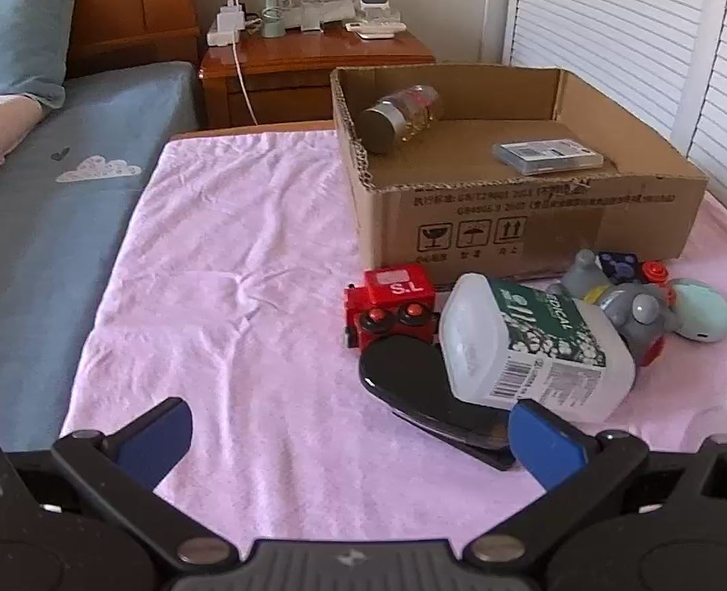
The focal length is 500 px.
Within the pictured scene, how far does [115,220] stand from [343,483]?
0.444 m

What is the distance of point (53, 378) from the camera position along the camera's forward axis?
0.351 meters

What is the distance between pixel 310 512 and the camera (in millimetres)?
207

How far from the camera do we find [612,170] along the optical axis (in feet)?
1.315

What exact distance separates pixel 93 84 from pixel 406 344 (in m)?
0.966

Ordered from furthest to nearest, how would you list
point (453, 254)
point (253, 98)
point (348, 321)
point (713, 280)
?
point (253, 98) > point (713, 280) > point (453, 254) > point (348, 321)

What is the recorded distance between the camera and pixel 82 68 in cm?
92.9

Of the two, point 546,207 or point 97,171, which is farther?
point 97,171

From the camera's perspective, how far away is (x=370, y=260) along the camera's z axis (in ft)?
0.949

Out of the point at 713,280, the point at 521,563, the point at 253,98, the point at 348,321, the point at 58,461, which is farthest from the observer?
the point at 253,98

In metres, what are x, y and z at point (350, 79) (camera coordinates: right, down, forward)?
(-0.012, -0.203, 0.442)

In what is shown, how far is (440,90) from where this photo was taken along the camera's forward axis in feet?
1.526

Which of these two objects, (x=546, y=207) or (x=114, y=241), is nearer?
(x=546, y=207)

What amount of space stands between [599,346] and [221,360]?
197mm

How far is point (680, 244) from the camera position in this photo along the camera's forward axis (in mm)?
321

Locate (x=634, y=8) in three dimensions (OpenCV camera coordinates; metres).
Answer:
(0.506, -0.527, 0.717)

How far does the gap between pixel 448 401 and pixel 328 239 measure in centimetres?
16.7

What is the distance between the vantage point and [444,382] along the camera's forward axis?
0.235 metres

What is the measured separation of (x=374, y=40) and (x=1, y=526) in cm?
110.9

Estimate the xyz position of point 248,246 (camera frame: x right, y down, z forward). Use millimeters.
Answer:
(-82, -35, 347)

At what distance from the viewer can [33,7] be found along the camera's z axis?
2.344 feet

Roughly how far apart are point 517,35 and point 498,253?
1.179m

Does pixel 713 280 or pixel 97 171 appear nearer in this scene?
pixel 713 280
